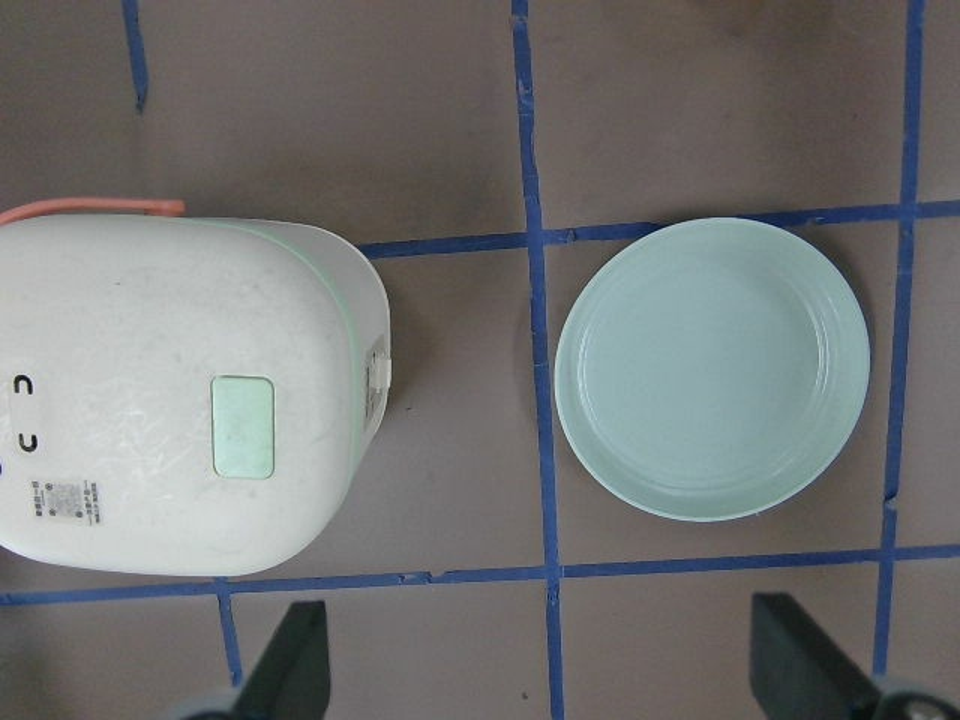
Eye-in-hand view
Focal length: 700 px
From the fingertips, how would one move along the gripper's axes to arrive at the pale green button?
left 11.3 centimeters / up 2.7 centimeters / forward 13.5 centimeters
